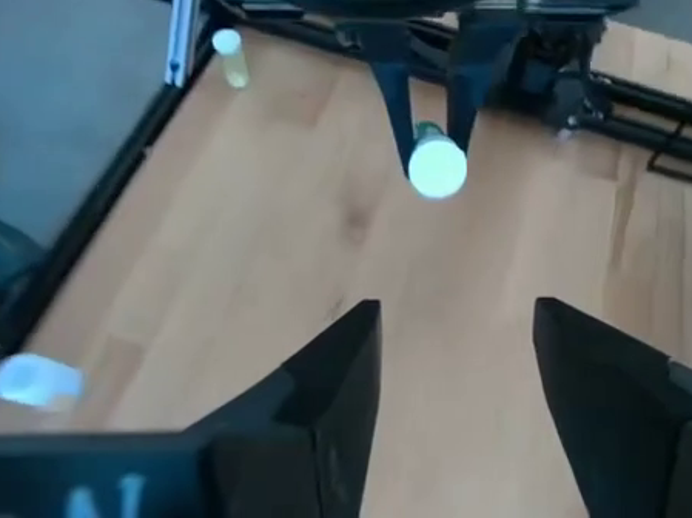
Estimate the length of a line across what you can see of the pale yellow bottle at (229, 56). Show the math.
Actual size ≈ 6.4 cm
Edge pixels: (224, 30), (237, 89)
Apparent size = √((237 - 224)² + (89 - 30)²) = 60 px
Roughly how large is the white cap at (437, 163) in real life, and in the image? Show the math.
Actual size ≈ 2.9 cm
Edge pixels: (437, 136), (437, 198)
Apparent size = 198 - 136 = 62 px
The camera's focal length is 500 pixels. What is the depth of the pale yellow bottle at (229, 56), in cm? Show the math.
Distance from the camera = focal length × actual size / apparent size = 500 × 6.4 / 60 = 53.3 cm
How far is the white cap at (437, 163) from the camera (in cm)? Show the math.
Distance from the camera = focal length × actual size / apparent size = 500 × 2.9 / 62 = 23.4 cm
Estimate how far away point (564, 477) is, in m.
0.411
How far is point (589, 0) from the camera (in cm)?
20.5
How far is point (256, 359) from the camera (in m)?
0.427
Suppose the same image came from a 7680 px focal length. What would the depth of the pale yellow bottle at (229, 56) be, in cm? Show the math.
Distance from the camera = focal length × actual size / apparent size = 7680 × 6.4 / 60 = 819.2 cm
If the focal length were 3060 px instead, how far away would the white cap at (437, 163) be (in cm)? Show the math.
Distance from the camera = focal length × actual size / apparent size = 3060 × 2.9 / 62 = 143.1 cm
